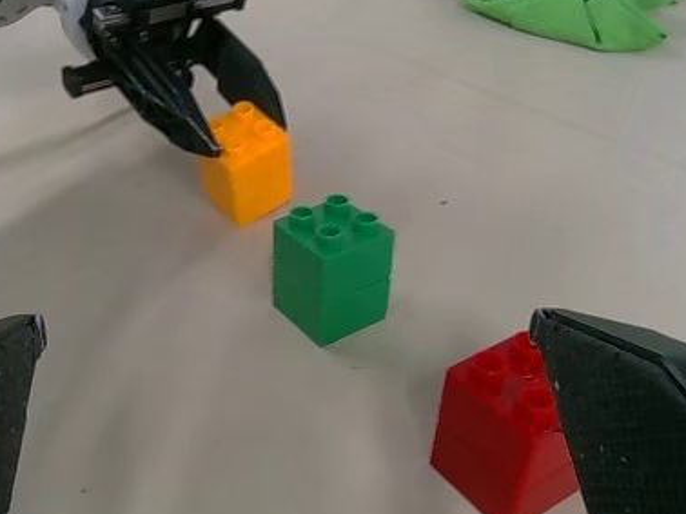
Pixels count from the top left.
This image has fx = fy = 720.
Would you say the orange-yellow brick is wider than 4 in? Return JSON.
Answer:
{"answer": false}
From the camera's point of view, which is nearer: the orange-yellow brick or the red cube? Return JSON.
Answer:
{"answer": "red cube"}
